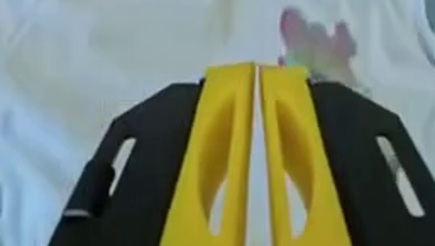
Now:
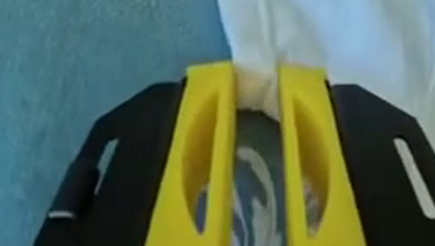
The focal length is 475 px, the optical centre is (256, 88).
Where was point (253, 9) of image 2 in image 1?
out of view
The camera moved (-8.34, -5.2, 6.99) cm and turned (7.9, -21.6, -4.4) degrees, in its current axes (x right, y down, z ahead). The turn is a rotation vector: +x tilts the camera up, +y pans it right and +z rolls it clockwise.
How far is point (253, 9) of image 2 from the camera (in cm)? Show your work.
In image 1: out of view, so can't triangulate
Estimated depth ≈ 21.2 cm
